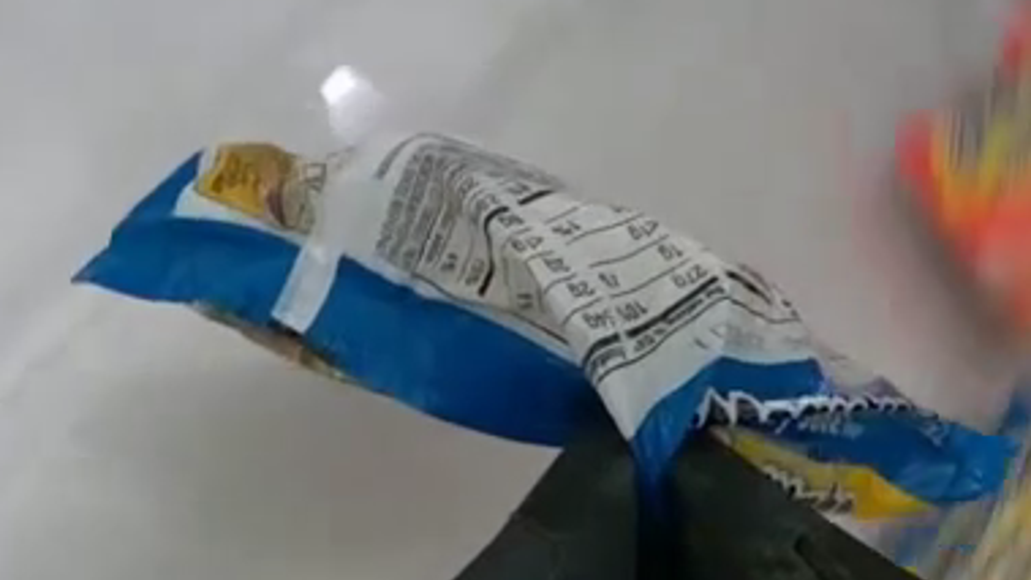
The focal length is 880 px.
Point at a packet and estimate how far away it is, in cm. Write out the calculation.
Pixel: (501, 298)
Edge pixels: (517, 439), (607, 205)
Size in the image = sqrt((607 - 517)^2 + (439 - 205)^2) = 251 px
Real size ≈ 3.3 cm
Depth = focal length * real size / size in the image = 880 * 3.3 / 251 = 11.6 cm
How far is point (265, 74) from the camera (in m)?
0.251
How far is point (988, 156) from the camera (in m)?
0.353
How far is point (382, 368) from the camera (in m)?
0.109
